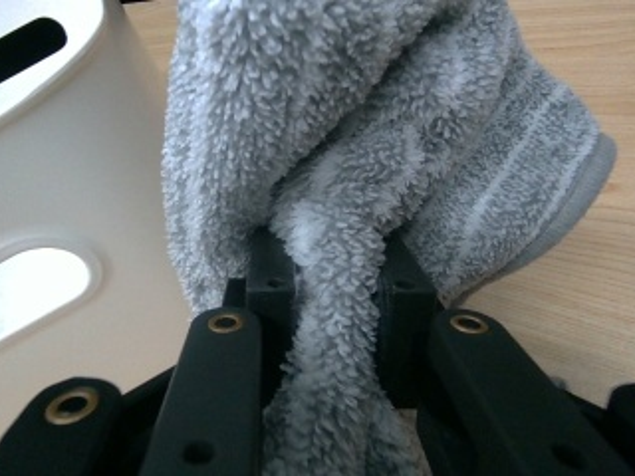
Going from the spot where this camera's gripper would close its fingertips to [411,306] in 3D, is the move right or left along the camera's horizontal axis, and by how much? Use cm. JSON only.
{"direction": "right", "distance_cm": 1.8}

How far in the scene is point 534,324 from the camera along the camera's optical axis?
0.602 ft

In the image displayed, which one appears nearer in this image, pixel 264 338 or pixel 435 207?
pixel 264 338

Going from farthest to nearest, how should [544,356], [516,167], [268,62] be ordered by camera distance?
[544,356]
[516,167]
[268,62]

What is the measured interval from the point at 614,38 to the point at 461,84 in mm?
257

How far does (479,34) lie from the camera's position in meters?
0.089

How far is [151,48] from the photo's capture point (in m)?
0.485

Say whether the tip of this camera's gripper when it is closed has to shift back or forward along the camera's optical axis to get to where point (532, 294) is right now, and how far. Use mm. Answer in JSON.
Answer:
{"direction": "forward", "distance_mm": 79}

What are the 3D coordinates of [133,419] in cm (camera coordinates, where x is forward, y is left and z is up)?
(6.3, 2.8, -2.8)

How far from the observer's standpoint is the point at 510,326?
0.607ft

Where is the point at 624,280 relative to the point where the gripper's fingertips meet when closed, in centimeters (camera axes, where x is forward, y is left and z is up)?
(7.3, -12.5, -0.9)

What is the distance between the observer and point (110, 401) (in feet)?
0.188

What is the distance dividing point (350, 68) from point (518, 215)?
0.050m

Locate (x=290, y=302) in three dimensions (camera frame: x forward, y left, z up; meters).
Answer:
(0.077, 0.005, -0.012)

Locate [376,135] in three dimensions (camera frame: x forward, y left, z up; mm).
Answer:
(89, -12, 21)

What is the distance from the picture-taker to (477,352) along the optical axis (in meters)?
0.068

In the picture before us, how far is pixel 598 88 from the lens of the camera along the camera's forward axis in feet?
0.835

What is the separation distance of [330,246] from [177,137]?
3.8 cm

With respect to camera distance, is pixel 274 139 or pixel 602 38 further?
pixel 602 38

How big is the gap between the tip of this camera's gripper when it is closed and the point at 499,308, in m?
0.113

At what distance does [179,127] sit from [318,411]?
59 millimetres

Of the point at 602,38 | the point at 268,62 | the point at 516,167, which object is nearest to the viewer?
the point at 268,62

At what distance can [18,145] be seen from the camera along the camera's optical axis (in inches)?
4.91

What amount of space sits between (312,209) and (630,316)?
6.04 inches

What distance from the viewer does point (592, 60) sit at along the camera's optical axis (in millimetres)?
270

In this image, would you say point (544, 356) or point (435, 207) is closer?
point (435, 207)
